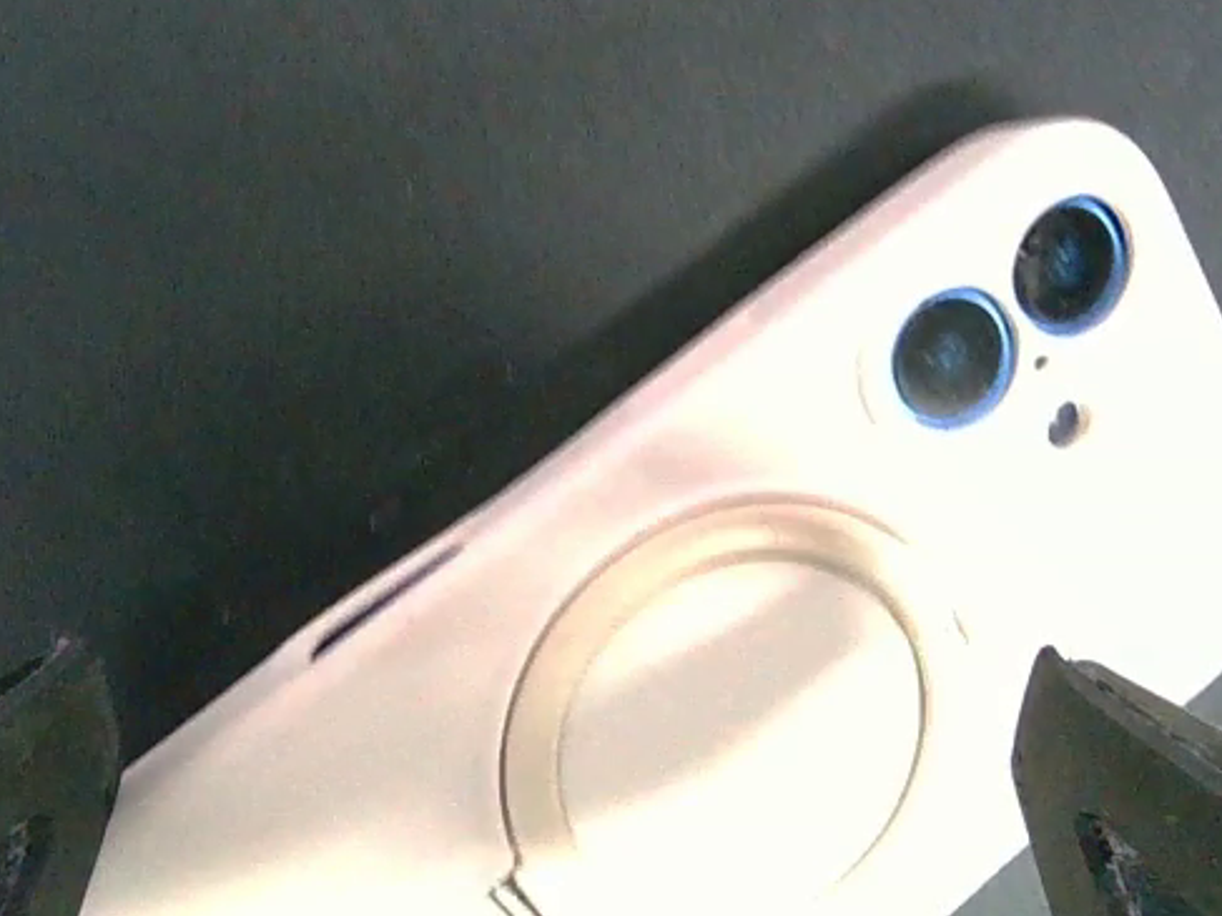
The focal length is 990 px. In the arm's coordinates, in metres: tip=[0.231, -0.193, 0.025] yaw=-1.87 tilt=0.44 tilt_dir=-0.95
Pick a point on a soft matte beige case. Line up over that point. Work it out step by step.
Soft matte beige case: pixel (688, 716)
Spot straight below the gripper: (549, 687)
Gap right in the picture ≈ 0.015 m
Gap up in the picture ≈ -0.005 m
Picture right, in the arm's axes = (cos(yaw), sin(yaw)) = (cos(-1.87), sin(-1.87)) = (-0.295, -0.956)
Picture up, in the arm's axes = (-sin(yaw), cos(yaw)) = (0.956, -0.295)
Move = gap right × picture right + gap up × picture up = 0.015 × (-0.295, -0.956) + (-0.005) × (0.956, -0.295) = (-0.009, -0.013) m
Target = tip + move = (0.231, -0.193) + (-0.009, -0.013) = (0.222, -0.206) m
Distance to move = √((-0.009)² + (-0.013)²) = 0.016 m
Lined up to begin with (within 0.02 m)? 0.016 < 0.02, so yes
